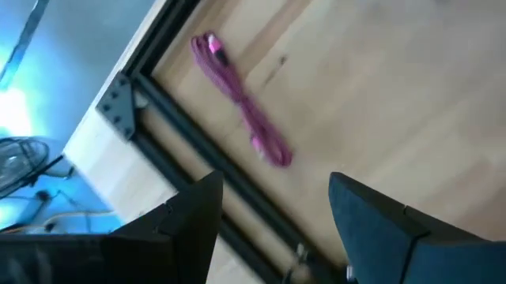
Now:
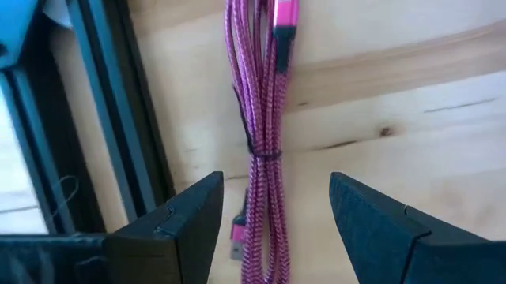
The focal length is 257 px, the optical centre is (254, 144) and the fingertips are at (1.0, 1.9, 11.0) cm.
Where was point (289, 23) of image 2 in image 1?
[218, 47]
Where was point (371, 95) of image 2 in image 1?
[269, 49]
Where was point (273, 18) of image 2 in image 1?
[211, 49]
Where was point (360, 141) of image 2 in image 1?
[276, 71]
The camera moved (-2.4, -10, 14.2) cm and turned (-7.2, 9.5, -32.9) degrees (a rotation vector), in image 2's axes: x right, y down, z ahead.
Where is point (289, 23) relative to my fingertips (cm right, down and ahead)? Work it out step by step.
In image 1: (218, 47)
Lens distortion: small
Corrected for the turn = (218, 47) rotated by (7.2, -9.5, 32.9) degrees = (246, -9)
Parallax in x = 246 - 289 = -43 px
Pixels from centre = 246 - 254 = -8 px
Depth = (focal length * move right - pixels from centre * move ahead) / parallax = (257 * (-2.4) - (-8) * 14.2) / (-43) = (-616.8 - (-113.6)) / (-43) = -503.2 / (-43) = 11.7 cm
Right of the camera = (x - centre x) * depth / focal length = (289 - 254) * 11.7 / 257 = 1.6 cm
Down from the camera = (y - centre y) * depth / focal length = (23 - 144) * 11.7 / 257 = -5.5 cm
Offset = (right, down, depth) - fingertips = (1.6, -5.5, 11.7) - (1.0, 1.9, 11.0) = (0.6, -7.4, 0.7) cm
Is that point where the fingertips would close? no
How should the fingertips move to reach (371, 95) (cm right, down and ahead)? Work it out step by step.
In image 1: (269, 49)
Lens distortion: small
Corrected for the turn = (269, 49) rotated by (7.2, -9.5, 32.9) degrees = (289, 26)
Parallax in x = 289 - 371 = -82 px
Pixels from centre = 289 - 254 = 35 px
Depth = (focal length * move right - pixels from centre * move ahead) / parallax = (257 * (-2.4) - 35 * 14.2) / (-82) = (-616.8 - 497) / (-82) = -1113.8 / (-82) = 13.6 cm
Right of the camera = (x - centre x) * depth / focal length = (371 - 254) * 13.6 / 257 = 6.2 cm
Down from the camera = (y - centre y) * depth / focal length = (95 - 144) * 13.6 / 257 = -2.6 cm
Offset = (right, down, depth) - fingertips = (6.2, -2.6, 13.6) - (1.0, 1.9, 11.0) = (5.2, -4.5, 2.6) cm
Is that point where the fingertips would close? no
